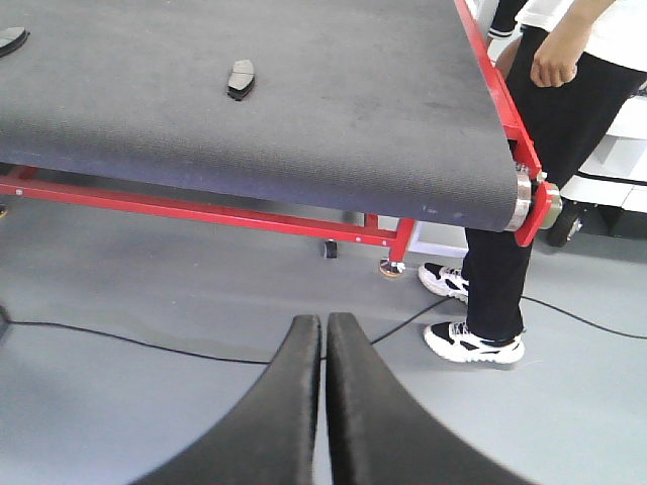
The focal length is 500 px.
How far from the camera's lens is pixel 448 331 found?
1.444 meters

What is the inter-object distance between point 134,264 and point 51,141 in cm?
94.7

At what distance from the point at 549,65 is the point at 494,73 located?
97 mm

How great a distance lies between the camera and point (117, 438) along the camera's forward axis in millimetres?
1113

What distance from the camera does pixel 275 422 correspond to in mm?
72

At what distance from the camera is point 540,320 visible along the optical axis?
1606mm

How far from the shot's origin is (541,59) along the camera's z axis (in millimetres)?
877

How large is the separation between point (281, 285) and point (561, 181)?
0.860 meters

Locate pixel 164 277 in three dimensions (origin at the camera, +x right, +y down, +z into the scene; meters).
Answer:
(-0.486, 0.156, 1.531)

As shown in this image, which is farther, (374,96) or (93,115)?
(374,96)

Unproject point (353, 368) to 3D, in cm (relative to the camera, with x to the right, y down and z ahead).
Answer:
(0.5, 2.5, 8.9)

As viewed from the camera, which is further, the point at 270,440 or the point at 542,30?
the point at 542,30

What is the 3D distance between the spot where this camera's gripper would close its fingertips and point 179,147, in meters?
0.600

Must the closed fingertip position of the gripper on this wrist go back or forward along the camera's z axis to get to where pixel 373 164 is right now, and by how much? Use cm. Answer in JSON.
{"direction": "forward", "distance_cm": 56.8}

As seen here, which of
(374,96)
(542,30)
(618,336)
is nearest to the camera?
(374,96)

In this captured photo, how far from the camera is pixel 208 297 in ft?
4.905

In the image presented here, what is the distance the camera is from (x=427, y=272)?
5.348ft

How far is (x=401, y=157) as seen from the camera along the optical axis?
27.69 inches

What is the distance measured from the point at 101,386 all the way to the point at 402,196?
2.999 ft

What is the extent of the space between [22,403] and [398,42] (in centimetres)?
114.6

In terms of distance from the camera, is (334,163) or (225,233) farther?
(225,233)

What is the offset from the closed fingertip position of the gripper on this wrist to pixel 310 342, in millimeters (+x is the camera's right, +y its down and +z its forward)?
(-3, -7, -22)

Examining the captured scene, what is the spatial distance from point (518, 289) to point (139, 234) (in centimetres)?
117.5

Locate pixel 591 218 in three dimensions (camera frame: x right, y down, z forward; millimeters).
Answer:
(1094, -32, 2045)

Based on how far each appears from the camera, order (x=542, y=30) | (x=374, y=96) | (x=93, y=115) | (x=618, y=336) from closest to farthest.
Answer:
(x=93, y=115)
(x=374, y=96)
(x=542, y=30)
(x=618, y=336)

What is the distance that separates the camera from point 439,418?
4.276 ft

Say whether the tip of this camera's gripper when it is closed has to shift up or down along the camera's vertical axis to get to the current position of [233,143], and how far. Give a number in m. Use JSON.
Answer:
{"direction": "up", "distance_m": 0.143}
